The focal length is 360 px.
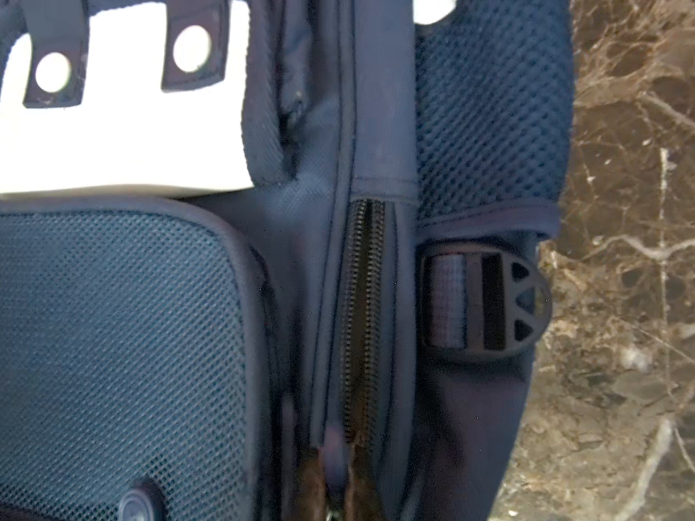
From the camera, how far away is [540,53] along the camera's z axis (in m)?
0.094

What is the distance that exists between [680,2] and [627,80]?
0.108ft

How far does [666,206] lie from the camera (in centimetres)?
13.5

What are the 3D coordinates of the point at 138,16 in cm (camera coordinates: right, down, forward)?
(-6.8, -7.4, 11.2)

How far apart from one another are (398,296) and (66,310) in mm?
101

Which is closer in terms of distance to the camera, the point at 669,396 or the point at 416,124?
the point at 416,124

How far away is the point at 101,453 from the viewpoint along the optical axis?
97 mm

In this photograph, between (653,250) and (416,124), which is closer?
(416,124)

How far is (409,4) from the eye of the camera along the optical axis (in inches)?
3.90

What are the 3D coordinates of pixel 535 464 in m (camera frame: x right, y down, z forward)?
(0.067, 0.068, 0.133)

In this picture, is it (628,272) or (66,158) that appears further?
(628,272)

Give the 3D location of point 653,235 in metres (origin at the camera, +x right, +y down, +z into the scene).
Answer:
(0.109, -0.008, 0.134)

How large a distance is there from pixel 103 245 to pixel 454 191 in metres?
0.103

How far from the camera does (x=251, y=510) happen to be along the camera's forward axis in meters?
0.084

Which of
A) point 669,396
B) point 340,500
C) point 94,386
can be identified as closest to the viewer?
point 340,500

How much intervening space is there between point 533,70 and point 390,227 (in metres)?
0.052

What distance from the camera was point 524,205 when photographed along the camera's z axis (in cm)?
9.7

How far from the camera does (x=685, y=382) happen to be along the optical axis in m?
0.127

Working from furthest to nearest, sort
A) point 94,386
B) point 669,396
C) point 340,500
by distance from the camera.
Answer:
point 669,396 → point 94,386 → point 340,500

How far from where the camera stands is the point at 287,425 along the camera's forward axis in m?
0.092

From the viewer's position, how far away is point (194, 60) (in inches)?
4.09

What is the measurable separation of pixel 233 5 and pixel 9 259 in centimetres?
10.7

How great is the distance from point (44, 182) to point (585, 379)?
19.9 centimetres
